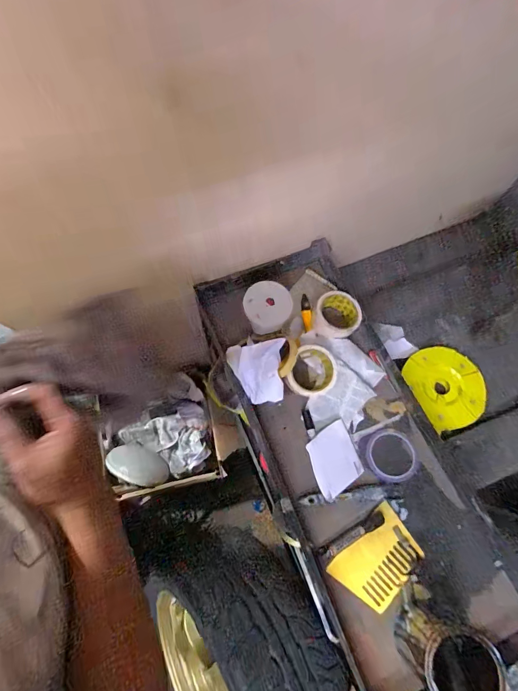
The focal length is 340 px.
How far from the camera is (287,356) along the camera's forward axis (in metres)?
0.641

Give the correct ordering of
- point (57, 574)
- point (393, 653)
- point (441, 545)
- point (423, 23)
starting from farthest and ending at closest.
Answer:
point (441, 545) → point (393, 653) → point (423, 23) → point (57, 574)

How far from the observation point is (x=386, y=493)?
612 mm

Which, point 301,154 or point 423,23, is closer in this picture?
point 423,23

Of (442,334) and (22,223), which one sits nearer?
(22,223)

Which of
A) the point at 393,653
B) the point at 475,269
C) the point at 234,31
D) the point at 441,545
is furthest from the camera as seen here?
the point at 475,269

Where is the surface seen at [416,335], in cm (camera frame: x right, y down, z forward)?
(39.7, -2.3, 86.9)

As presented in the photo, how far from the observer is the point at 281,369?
637mm

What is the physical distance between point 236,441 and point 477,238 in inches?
33.61

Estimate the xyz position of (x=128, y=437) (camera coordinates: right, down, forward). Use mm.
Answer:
(-420, 297, 1086)

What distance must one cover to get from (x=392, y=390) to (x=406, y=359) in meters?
0.160

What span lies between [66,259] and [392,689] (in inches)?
32.91

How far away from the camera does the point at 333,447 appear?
0.639 meters

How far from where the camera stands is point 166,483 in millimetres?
1013

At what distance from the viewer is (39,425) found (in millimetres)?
325

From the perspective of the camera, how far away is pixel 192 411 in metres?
1.088

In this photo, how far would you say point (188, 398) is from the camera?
1089 millimetres

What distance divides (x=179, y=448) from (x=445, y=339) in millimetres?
827

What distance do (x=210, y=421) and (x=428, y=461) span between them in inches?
25.34

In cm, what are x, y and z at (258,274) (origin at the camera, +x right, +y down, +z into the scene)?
(-0.2, -15.6, 75.6)

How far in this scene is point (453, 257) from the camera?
0.868 meters

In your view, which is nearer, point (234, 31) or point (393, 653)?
point (234, 31)

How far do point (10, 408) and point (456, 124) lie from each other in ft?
2.798
